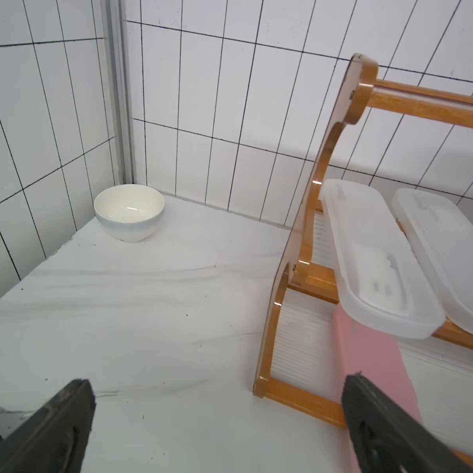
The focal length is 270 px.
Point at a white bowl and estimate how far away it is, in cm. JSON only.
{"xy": [130, 205], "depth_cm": 52.6}
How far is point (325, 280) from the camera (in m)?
0.237
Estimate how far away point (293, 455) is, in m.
0.268
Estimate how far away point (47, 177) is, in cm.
45.5
